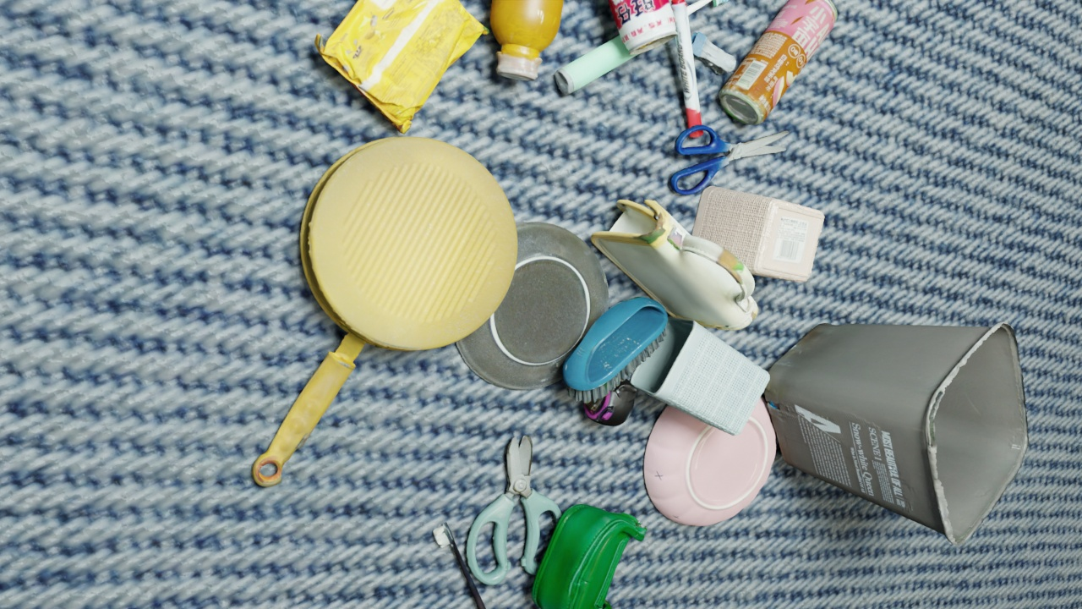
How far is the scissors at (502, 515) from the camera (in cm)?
84.6
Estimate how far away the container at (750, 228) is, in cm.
84.6
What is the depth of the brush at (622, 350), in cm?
80.8
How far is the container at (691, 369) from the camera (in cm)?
84.8
